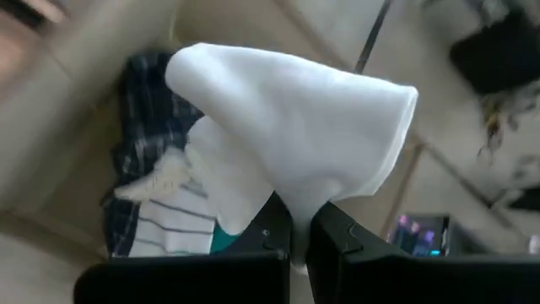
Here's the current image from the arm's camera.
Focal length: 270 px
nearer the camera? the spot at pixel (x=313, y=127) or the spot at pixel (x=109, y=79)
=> The spot at pixel (x=313, y=127).
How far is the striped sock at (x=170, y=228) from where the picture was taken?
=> 24.8 cm.
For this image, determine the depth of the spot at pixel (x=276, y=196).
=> 9.3 cm.
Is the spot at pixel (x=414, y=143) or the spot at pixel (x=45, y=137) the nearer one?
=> The spot at pixel (x=45, y=137).
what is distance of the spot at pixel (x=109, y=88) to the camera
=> 28.6 cm.
